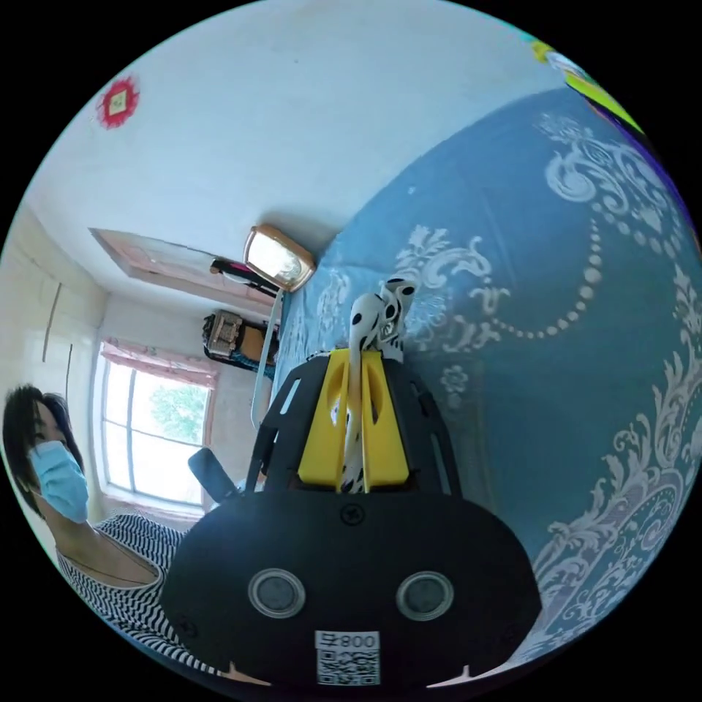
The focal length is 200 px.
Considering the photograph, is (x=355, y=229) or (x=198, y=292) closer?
(x=355, y=229)

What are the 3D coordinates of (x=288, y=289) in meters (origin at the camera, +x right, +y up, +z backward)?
(-0.444, 0.462, -1.297)

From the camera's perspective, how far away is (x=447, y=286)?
32.3 cm

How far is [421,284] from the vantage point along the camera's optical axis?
377 millimetres

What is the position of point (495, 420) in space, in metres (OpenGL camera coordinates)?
(0.178, -0.080, -0.215)

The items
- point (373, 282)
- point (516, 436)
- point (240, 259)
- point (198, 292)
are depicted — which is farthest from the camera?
point (198, 292)

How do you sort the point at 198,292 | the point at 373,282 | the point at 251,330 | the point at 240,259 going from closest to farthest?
the point at 373,282, the point at 240,259, the point at 198,292, the point at 251,330

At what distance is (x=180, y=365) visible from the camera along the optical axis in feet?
8.799

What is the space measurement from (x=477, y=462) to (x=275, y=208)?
1.095m

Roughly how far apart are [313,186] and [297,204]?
0.130 metres

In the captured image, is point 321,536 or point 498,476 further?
point 498,476

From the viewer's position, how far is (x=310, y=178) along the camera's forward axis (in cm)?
57.6

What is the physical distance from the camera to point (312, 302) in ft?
3.080

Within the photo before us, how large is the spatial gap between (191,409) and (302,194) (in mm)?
3917

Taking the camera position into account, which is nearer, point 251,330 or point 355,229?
point 355,229

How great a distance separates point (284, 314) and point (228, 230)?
0.633 meters

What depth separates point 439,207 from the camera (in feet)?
1.160

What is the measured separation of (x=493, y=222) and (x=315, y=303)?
76.4 cm

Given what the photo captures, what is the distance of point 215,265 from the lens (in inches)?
48.05

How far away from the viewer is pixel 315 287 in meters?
0.952

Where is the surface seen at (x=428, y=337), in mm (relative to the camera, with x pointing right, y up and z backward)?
(128, 35, -341)

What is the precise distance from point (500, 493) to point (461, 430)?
0.103 metres

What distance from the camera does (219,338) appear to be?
92.61 inches
